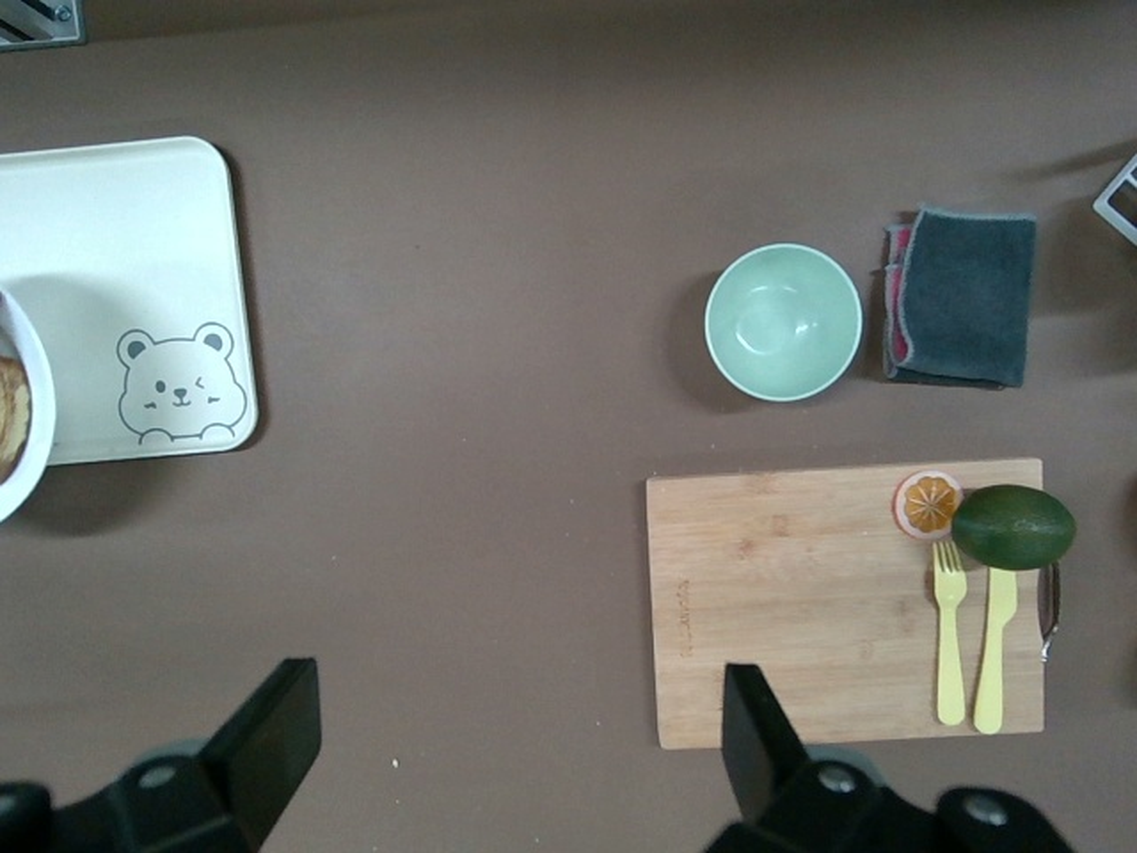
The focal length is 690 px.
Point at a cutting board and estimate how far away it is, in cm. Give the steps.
Position in the image: (787, 573)
Edge pixels: (842, 468), (856, 740)
Span in the image = sqrt((856 - 842)**2 + (740 - 468)**2) = 272 px
Real span ~ 23.8 cm
Distance from the camera = focal length * real span / span in the image = 690 * 23.8 / 272 = 60.4 cm
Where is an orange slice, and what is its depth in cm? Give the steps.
Position in the image: (926, 502)
Edge pixels: (914, 535), (937, 471)
Span in the image = sqrt((937 - 914)**2 + (535 - 471)**2) = 68 px
Real span ~ 5.6 cm
Distance from the camera = focal length * real span / span in the image = 690 * 5.6 / 68 = 56.8 cm
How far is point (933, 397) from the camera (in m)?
0.58
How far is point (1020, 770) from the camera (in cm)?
59.7
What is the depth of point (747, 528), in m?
0.58
